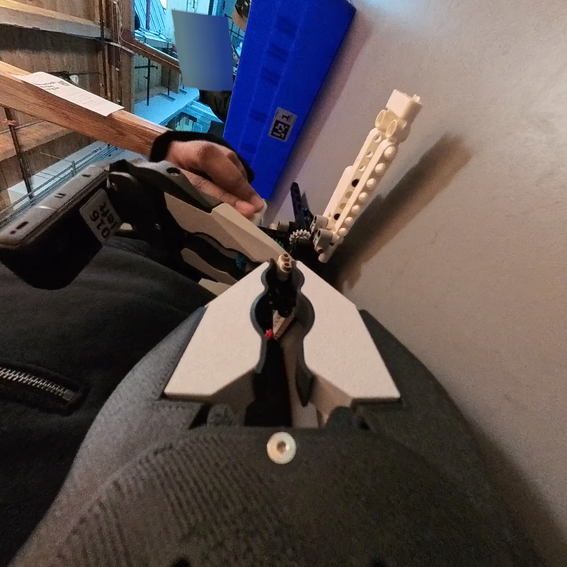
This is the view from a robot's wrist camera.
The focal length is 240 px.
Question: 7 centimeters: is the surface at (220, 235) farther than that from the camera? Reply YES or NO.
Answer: YES

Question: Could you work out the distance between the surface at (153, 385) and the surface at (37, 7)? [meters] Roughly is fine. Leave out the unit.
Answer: 5.40

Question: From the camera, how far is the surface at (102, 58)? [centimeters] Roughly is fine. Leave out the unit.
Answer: 407

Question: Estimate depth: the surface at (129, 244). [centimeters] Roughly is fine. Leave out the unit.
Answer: 35

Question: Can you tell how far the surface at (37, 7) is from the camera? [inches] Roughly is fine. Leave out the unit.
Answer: 116

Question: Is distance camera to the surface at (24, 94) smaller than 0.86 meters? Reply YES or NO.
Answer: NO

